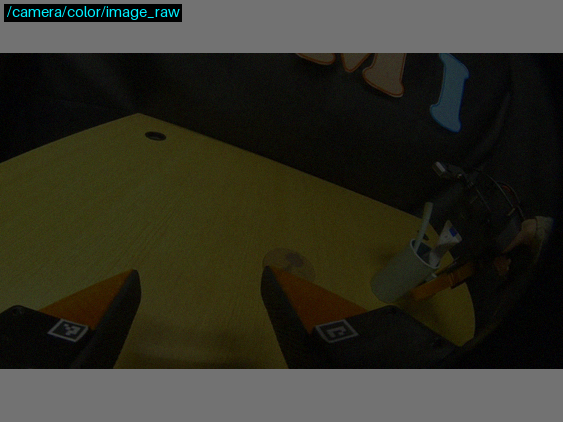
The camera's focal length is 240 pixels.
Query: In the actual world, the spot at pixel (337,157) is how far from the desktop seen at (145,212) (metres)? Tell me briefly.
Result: Close to 0.550m.
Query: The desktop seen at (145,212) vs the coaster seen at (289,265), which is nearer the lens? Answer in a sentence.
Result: The desktop is closest.
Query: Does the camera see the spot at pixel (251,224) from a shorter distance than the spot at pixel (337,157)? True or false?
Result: true
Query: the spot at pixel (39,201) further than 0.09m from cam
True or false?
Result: true
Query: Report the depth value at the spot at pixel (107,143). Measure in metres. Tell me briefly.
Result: 0.366m from the camera.
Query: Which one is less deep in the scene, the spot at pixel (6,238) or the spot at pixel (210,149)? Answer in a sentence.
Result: The nearer one is the spot at pixel (6,238).
